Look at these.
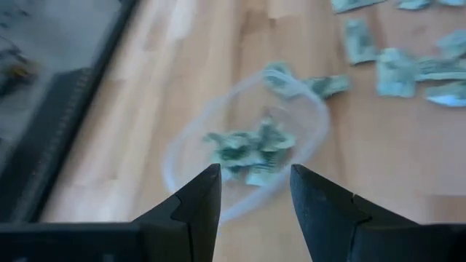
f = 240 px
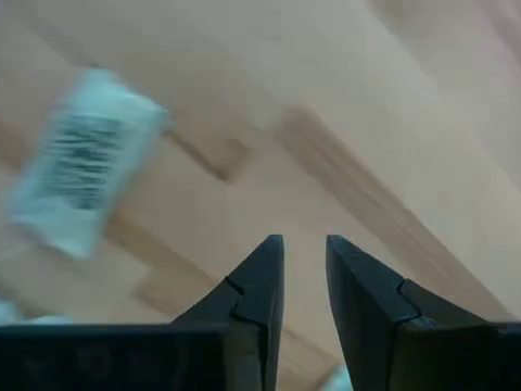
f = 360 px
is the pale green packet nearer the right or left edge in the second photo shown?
left
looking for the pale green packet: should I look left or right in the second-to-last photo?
right
